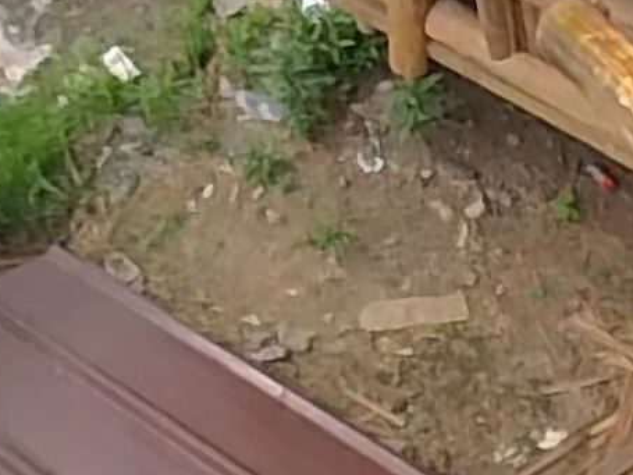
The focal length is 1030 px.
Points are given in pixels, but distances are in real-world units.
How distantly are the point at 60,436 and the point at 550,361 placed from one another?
131.0 cm

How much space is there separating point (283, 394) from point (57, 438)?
1.752 ft

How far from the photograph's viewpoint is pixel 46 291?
2611 millimetres

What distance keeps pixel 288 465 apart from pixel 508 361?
30.41 inches

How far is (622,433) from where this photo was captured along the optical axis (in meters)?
2.65

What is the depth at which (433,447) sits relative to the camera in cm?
268.5

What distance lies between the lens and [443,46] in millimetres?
2329

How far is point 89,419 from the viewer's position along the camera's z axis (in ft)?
7.73

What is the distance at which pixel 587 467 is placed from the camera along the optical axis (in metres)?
2.62

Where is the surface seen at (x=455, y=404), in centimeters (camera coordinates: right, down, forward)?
(37.7, 45.2, 276.7)

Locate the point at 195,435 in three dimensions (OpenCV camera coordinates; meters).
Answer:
(-0.275, 0.453, 2.394)

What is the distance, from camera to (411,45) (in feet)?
7.64

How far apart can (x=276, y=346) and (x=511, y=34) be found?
3.760 feet

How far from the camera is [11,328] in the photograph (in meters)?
2.47

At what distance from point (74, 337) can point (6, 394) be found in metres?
0.23

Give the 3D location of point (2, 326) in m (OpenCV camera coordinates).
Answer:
(-0.721, 0.207, 2.456)

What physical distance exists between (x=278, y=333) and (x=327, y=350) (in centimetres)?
14.5

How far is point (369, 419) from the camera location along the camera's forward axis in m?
2.75
